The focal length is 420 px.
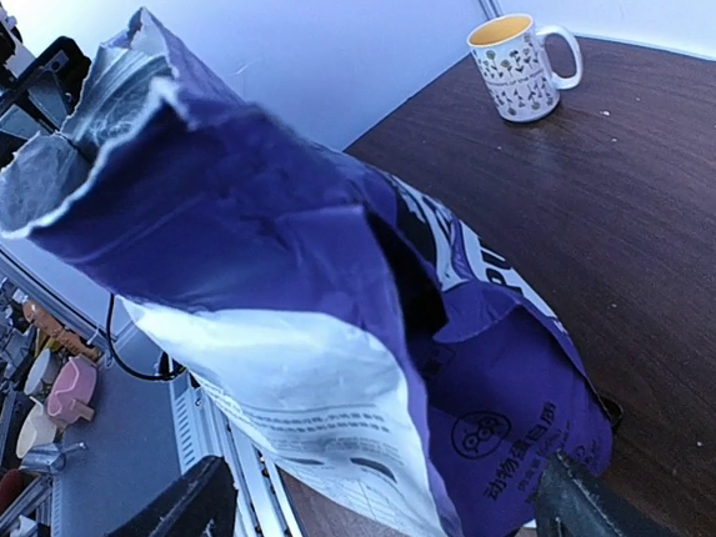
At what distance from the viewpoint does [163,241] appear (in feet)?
0.219

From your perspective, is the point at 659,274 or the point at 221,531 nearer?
the point at 221,531

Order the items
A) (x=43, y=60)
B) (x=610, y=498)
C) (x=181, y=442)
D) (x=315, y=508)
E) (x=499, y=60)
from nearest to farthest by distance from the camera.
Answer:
(x=610, y=498) → (x=43, y=60) → (x=315, y=508) → (x=499, y=60) → (x=181, y=442)

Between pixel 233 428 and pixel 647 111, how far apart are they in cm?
59.3

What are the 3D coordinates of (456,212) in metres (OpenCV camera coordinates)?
(0.109, -0.061, 0.458)

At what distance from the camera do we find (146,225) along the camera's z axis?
63 millimetres

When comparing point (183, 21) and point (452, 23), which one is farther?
point (452, 23)

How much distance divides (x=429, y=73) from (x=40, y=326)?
913 mm

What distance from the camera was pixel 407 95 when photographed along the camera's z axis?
2.490ft

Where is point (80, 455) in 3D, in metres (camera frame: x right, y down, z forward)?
(-0.478, 0.322, 0.575)

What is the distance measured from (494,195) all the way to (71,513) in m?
0.768

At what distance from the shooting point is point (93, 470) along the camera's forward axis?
52.7cm

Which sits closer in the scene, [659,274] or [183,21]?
[659,274]

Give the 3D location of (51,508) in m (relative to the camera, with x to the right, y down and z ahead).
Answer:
(-0.542, 0.425, 0.530)

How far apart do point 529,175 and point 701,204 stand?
0.630 feet

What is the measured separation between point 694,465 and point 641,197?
0.804 ft

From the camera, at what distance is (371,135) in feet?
2.254

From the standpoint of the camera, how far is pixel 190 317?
0.088 meters

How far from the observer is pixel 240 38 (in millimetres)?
599

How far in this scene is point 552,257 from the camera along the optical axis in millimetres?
353

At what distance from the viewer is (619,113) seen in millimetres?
408

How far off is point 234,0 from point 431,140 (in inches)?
15.40

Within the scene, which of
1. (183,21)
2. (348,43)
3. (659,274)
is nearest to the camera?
(659,274)
